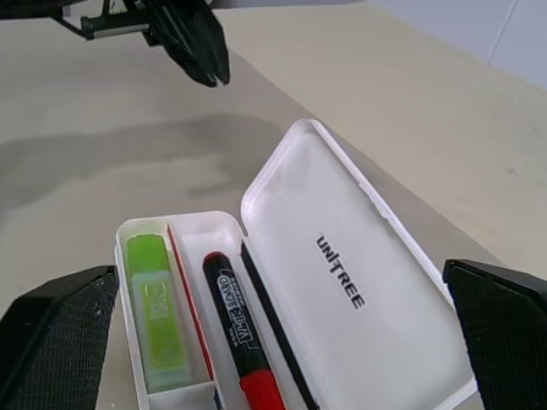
**Please identify which of the spot at (215,249) and the spot at (384,322) is nearest the camera.**
The nearer one is the spot at (384,322).

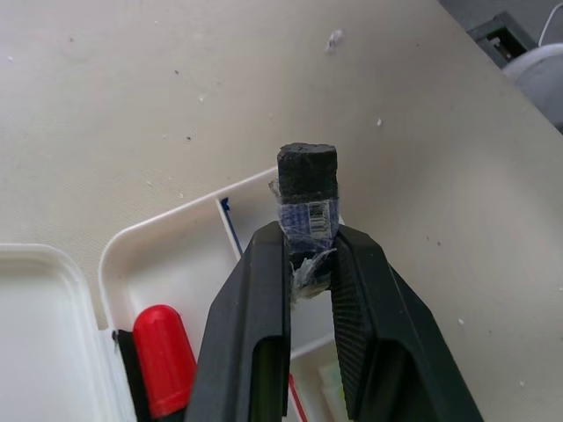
**Please identify which of the spot at (259,146) and the spot at (170,321) is nearest the camera.**
The nearer one is the spot at (170,321).

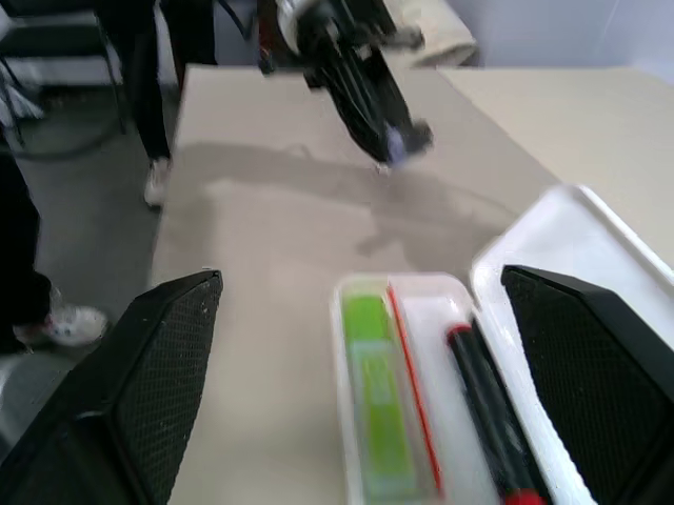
**Please identify which of the spot at (186,421) and the spot at (522,458) is nearest the camera.**
The nearer one is the spot at (186,421).

